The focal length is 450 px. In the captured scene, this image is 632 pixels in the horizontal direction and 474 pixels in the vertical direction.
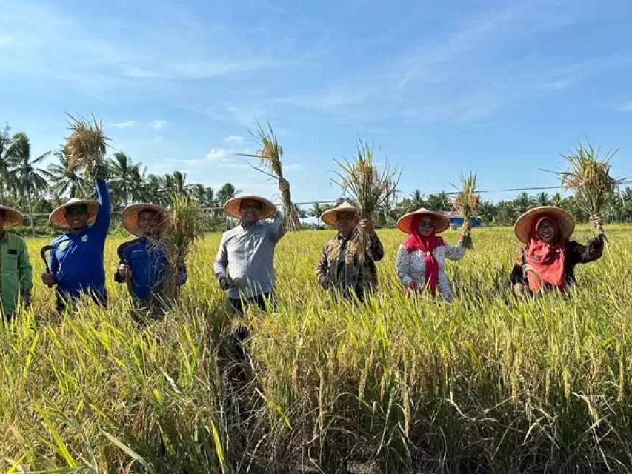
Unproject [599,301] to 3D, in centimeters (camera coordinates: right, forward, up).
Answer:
(172, 284, -40)

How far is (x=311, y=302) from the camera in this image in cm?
267

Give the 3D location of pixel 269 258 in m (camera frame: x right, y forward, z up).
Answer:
(-0.36, 3.41, -0.17)

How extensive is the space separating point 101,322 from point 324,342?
1.28 meters

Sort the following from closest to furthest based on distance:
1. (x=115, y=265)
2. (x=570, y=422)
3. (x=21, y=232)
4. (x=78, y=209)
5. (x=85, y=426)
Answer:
(x=85, y=426)
(x=570, y=422)
(x=78, y=209)
(x=115, y=265)
(x=21, y=232)

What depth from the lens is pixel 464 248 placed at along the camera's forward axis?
12.2 feet

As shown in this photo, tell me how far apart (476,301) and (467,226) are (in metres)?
0.99

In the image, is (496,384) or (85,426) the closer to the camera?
(85,426)

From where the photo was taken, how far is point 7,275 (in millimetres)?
3265

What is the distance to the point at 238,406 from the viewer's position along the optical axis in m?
2.20

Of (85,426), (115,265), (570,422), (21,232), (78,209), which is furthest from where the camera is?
(21,232)

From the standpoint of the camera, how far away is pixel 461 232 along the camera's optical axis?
12.7ft

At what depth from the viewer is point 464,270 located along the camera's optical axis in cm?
546

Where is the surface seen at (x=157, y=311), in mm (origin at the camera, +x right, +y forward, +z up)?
(-1112, 3093, -522)

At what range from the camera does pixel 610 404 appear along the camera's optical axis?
1.99 m

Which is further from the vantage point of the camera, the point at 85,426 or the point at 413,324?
the point at 413,324

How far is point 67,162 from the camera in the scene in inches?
129

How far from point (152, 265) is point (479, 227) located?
34.0 m

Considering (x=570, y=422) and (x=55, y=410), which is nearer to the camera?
(x=55, y=410)

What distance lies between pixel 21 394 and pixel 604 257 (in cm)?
606

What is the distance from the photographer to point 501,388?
6.67ft

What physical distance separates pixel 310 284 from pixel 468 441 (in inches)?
107

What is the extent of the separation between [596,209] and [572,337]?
5.40ft
